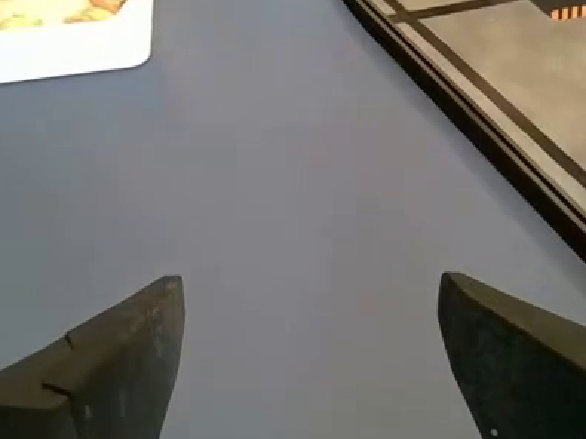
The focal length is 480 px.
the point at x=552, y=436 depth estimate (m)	0.074
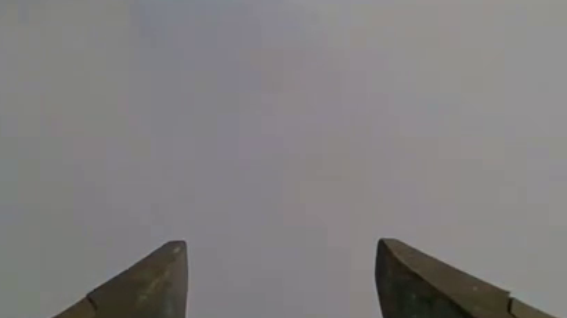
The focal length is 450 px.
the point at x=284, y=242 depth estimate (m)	0.238
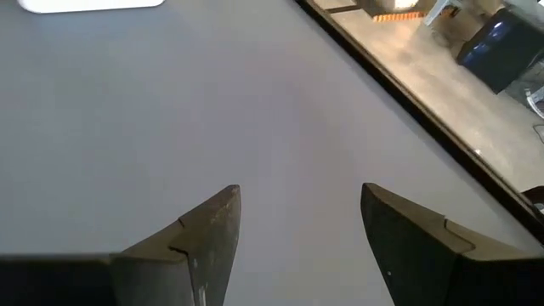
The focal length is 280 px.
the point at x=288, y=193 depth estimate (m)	0.297
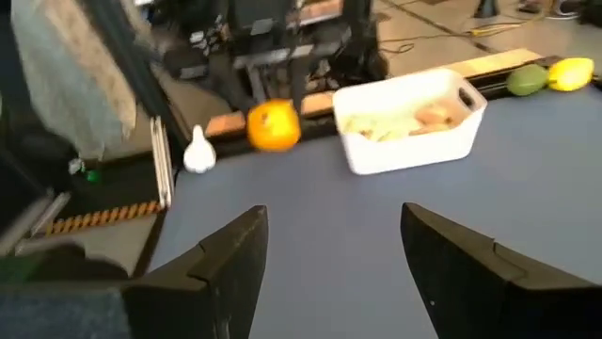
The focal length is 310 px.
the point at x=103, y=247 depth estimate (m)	0.459
